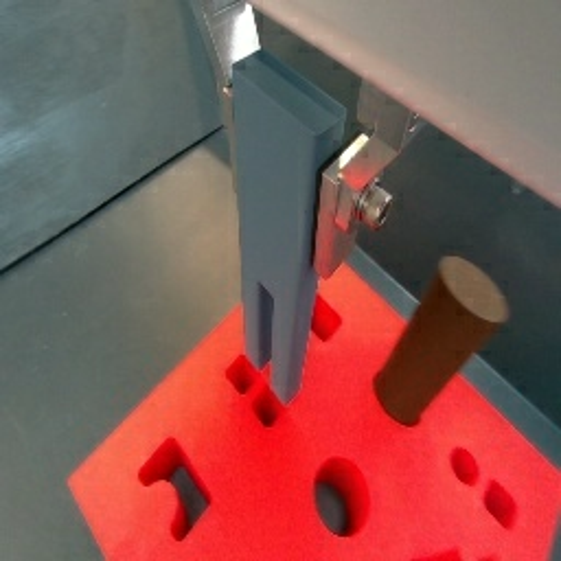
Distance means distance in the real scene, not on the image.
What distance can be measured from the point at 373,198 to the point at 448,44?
0.042 metres

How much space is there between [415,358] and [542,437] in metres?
0.192

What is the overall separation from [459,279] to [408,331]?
0.042 metres

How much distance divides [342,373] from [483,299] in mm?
110

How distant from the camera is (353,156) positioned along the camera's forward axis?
104mm

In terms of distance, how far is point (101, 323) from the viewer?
0.305 metres

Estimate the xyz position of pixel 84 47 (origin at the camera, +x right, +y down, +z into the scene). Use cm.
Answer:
(-20.0, -18.5, 35.7)

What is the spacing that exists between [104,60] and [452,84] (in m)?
0.404

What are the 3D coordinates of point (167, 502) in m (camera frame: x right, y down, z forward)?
(-0.063, 0.099, 0.201)

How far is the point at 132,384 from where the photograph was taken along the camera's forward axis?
0.927 feet

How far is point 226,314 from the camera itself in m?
0.323

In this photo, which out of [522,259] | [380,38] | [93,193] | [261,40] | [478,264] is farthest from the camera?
[261,40]

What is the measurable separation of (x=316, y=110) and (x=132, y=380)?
0.245m

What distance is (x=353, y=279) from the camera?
0.959ft

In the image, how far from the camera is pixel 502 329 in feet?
1.011

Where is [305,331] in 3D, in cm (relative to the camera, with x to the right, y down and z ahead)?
(1.6, 2.0, 17.4)

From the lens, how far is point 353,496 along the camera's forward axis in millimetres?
232

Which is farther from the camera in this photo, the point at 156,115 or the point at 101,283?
the point at 156,115

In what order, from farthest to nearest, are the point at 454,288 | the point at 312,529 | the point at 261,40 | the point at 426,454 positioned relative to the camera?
1. the point at 261,40
2. the point at 426,454
3. the point at 312,529
4. the point at 454,288

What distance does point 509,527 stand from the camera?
216 mm

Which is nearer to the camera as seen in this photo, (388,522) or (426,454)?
(388,522)

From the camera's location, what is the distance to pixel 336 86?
0.345 m

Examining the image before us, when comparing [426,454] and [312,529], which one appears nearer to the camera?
[312,529]
